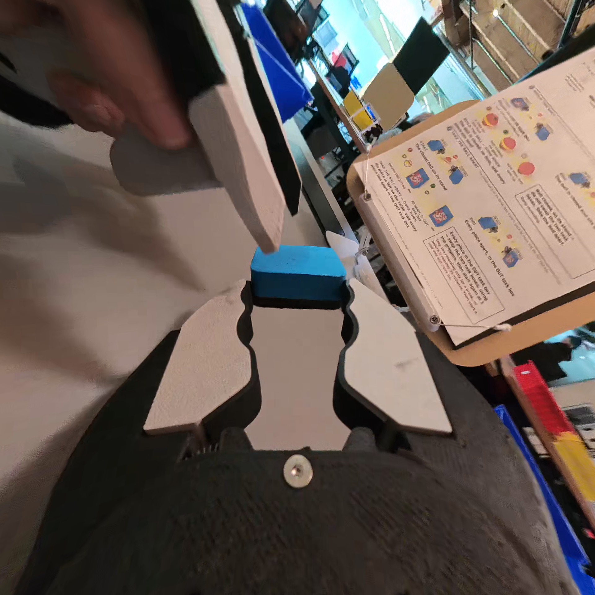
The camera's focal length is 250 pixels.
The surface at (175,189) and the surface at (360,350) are 9.0 cm apart.
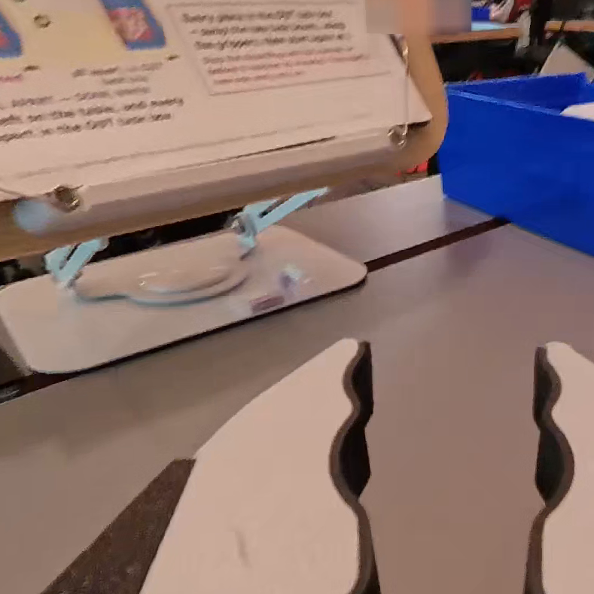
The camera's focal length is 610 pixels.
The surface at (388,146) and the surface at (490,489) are 22.6 cm apart.
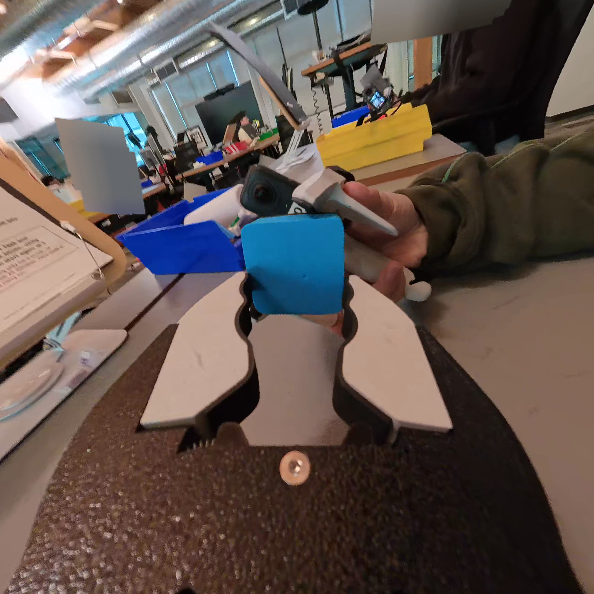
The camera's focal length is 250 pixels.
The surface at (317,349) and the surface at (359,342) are 16.9 cm apart.
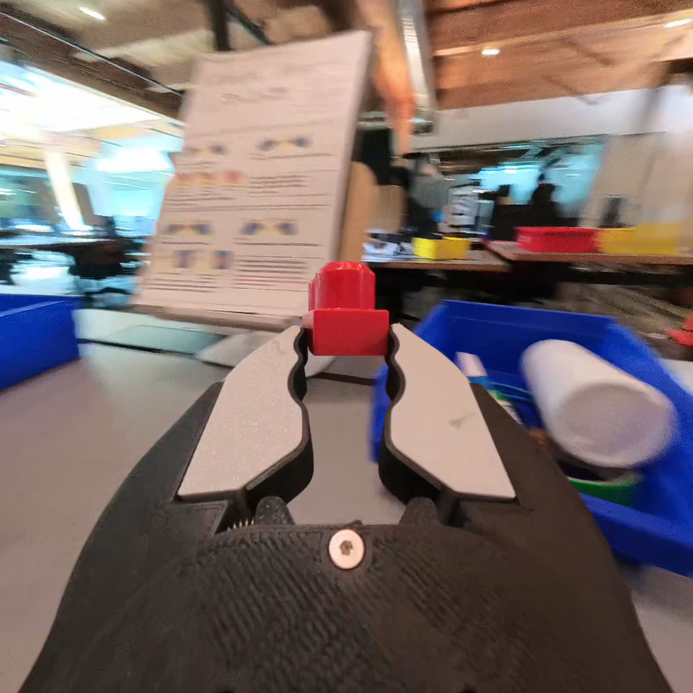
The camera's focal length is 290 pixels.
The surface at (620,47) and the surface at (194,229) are 712.9 cm apart.
